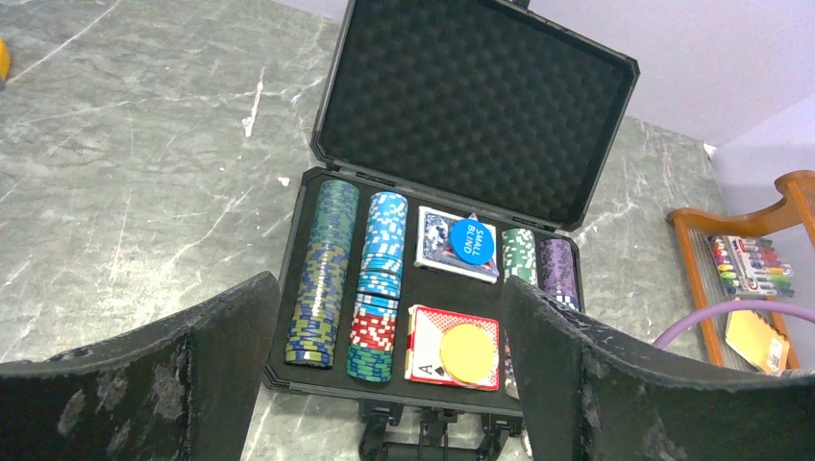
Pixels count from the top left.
[INFO] sideways move to the blue disc at (471, 237): right 2.7 inches
[INFO] the blue disc at (471, 237) depth value: 16.5 inches
